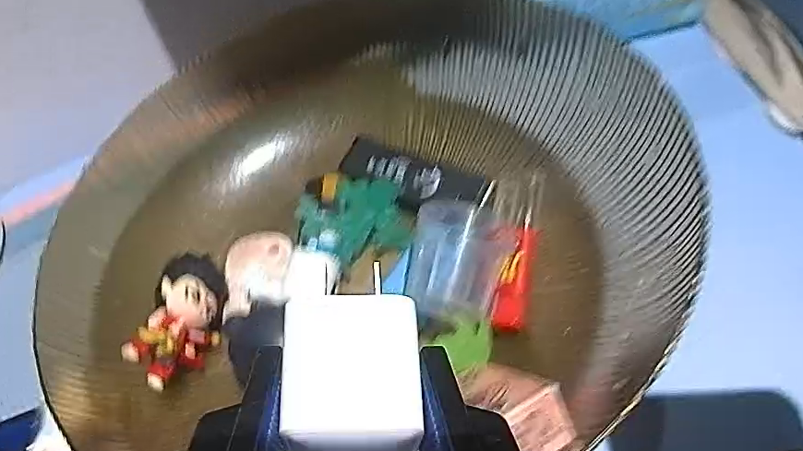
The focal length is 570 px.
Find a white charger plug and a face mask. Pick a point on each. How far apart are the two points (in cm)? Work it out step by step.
White charger plug: at (350, 378), depth ≈ 10.5 cm
Face mask: at (773, 63), depth ≈ 27.2 cm
Gap across the image ≈ 29.7 cm
Depth gap = 27.2 - 10.5 = 16.7 cm
Distance = sqrt(gap across the image^2 + depth gap^2) = sqrt(29.7^2 + 16.7^2) = 34.1 cm
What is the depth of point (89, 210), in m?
0.258
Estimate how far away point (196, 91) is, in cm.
29.6
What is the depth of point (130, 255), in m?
0.266
